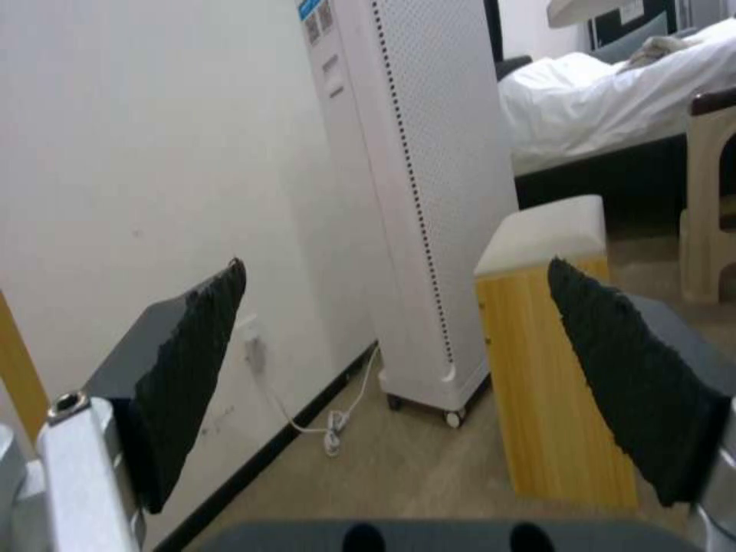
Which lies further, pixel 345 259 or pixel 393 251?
pixel 345 259

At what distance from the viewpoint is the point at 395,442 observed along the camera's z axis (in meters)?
1.162

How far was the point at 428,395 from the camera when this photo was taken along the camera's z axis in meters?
1.144

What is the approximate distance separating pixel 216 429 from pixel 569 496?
1.014 meters

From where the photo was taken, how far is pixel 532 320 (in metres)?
0.726

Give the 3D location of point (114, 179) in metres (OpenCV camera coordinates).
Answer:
(-0.707, -0.204, 1.030)

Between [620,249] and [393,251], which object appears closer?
[393,251]

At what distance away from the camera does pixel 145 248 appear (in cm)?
108.1

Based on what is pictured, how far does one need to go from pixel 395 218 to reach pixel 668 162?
1.388 metres

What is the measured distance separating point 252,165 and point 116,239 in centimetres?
46.1

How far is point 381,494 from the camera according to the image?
1.011 m

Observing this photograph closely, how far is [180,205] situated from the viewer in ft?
3.765

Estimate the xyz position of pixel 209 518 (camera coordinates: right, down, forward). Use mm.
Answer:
(-505, 577, 1180)

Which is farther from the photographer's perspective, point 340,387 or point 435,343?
point 340,387

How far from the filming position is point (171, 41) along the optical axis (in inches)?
44.65

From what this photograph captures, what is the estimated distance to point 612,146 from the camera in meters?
1.701

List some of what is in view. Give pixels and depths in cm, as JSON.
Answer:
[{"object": "wooden stool", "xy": [548, 345], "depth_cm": 72.1}, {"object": "white tower", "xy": [413, 192], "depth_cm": 96.4}]

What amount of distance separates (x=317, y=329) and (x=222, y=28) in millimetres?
871
